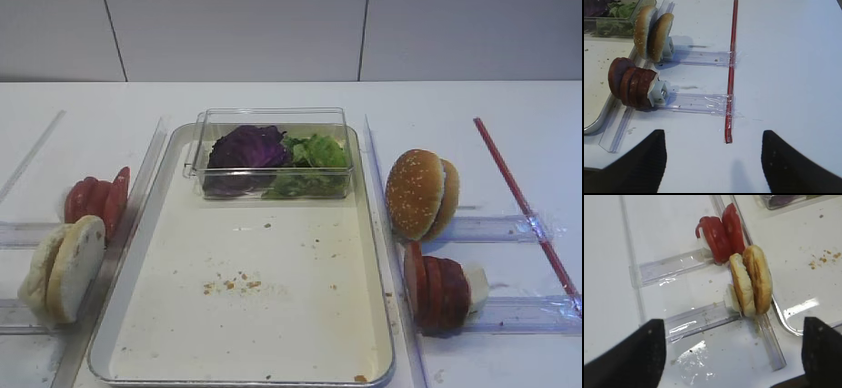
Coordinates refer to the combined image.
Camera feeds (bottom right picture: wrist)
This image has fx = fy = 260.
Figure out whether the tray located at x=837, y=315 lies left or right of the hand. Right.
Figure out whether the bun halves located at x=750, y=286 lies left or right of the hand. Right.
How far forward is the bun halves located at x=750, y=286, measured from the fingertips along where the gripper points? ~18.5 cm.
